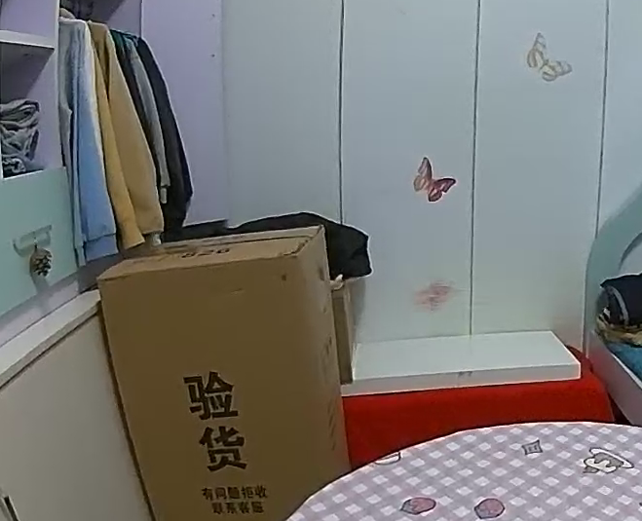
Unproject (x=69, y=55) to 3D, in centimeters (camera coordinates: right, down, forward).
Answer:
(-61.2, -50.1, 128.1)

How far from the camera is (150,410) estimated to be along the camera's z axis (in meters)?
1.244

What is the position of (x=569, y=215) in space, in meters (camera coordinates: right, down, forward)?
(0.767, -0.161, 1.787)

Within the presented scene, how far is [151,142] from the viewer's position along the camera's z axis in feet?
5.133

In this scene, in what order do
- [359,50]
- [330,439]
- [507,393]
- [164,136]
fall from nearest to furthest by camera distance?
1. [330,439]
2. [507,393]
3. [164,136]
4. [359,50]

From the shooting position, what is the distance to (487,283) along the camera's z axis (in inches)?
73.19

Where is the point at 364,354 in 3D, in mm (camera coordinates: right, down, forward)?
(132, 284, 1802)

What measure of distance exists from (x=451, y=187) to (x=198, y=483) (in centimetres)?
111.9

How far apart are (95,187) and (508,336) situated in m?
1.300

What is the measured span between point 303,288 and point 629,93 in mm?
1257

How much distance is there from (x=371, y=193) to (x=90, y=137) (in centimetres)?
87.9

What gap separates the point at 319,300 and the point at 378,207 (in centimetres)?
63.0

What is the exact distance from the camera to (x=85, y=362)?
114.5 centimetres

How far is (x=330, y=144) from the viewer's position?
5.974ft

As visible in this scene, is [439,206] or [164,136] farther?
[439,206]

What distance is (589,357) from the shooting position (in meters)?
1.758

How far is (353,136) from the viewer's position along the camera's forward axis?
1.811 metres

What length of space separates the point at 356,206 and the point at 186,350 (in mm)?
822

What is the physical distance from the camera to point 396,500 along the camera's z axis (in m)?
0.539

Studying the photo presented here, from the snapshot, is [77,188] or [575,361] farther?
[575,361]

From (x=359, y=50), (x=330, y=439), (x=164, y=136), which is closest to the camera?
(x=330, y=439)

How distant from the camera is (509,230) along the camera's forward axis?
1.820 metres

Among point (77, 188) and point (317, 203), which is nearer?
point (77, 188)
